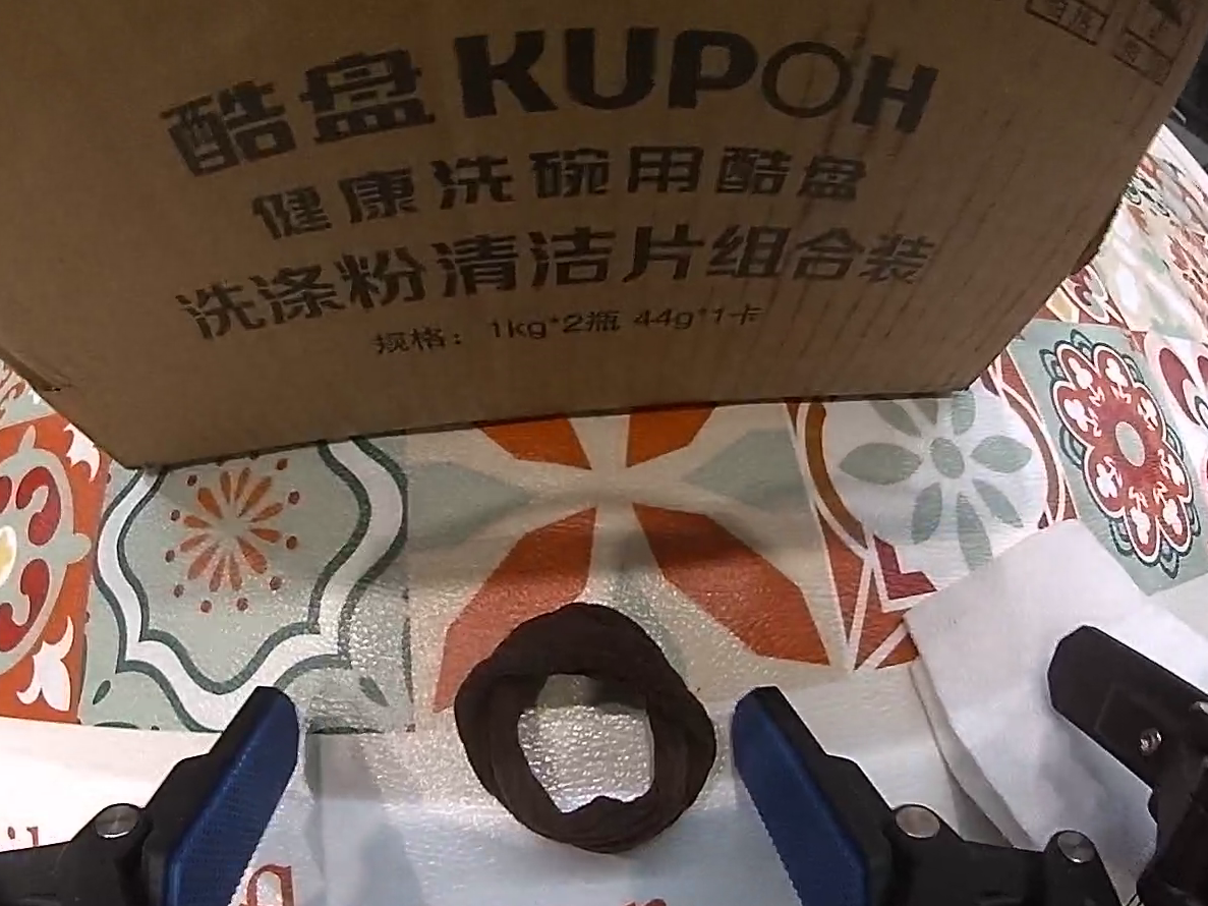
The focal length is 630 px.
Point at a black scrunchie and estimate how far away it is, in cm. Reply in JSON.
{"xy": [590, 641], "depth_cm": 11.8}
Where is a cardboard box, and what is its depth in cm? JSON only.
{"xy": [263, 140], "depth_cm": 6.6}
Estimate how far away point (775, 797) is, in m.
0.090
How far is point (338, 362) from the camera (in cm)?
11.6
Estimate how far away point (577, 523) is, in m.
0.138
